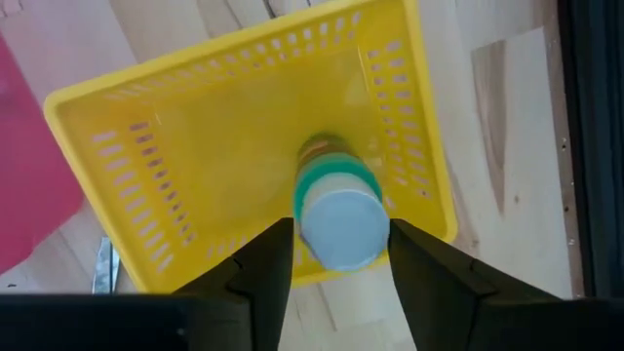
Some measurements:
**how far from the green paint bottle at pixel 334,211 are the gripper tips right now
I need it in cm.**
Approximately 1.7 cm.

